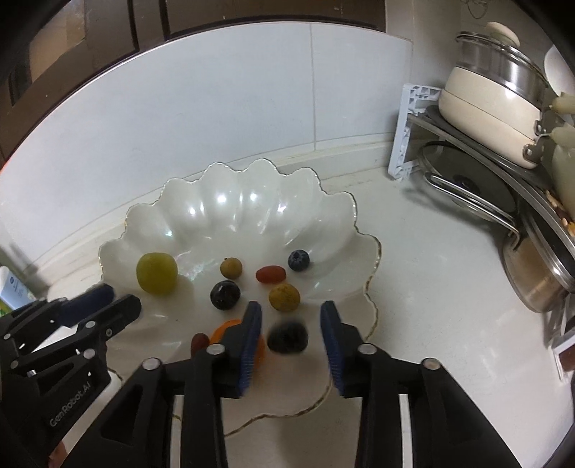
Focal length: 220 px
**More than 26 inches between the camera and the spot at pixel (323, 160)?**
No

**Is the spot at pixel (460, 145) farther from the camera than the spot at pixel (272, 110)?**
No

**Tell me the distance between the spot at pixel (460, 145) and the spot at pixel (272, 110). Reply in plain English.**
Close to 9 inches.

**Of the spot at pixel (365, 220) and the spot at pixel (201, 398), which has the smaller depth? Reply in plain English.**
Pretty sure it's the spot at pixel (201, 398).

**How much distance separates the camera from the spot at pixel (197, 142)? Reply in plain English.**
Close to 10 inches.

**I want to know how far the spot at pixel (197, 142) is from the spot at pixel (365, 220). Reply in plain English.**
10 inches

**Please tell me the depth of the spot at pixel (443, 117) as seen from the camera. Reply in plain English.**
It's 8 inches away.

